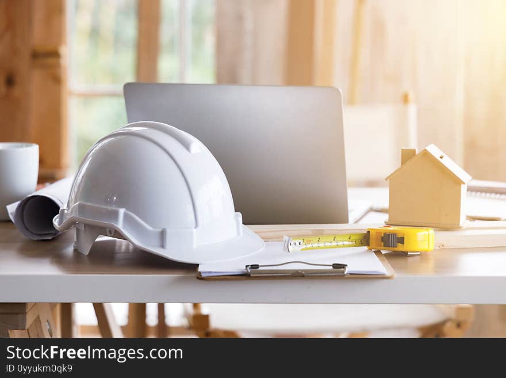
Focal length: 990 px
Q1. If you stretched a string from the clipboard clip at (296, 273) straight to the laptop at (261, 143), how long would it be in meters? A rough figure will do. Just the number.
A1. 0.3

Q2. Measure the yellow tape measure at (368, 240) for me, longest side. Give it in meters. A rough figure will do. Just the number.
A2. 0.2

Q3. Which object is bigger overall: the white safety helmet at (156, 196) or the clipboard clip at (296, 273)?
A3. white safety helmet

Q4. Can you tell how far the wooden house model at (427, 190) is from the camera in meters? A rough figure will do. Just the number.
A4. 1.4

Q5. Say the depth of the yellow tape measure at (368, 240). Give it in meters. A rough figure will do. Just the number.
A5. 1.3

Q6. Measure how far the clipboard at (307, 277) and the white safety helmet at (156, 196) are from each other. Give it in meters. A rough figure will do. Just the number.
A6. 0.2

